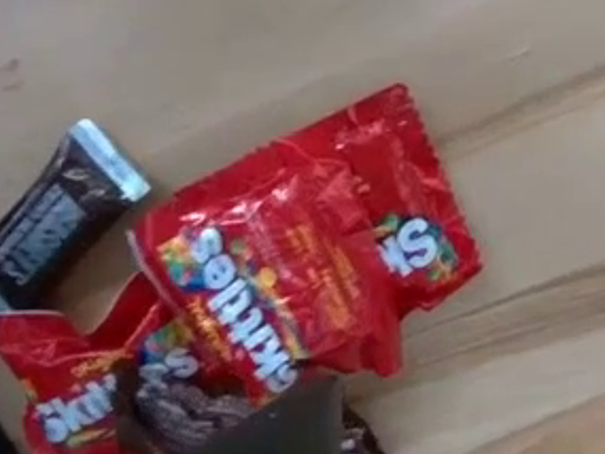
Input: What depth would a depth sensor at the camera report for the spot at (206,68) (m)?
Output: 0.231
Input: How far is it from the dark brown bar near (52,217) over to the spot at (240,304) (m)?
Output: 0.070
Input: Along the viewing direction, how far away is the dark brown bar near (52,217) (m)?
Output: 0.236
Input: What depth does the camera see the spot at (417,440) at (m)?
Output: 0.233
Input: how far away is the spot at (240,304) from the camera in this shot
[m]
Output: 0.210
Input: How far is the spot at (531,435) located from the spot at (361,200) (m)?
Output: 0.100
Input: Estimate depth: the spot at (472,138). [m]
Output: 0.214
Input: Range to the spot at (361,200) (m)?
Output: 0.214
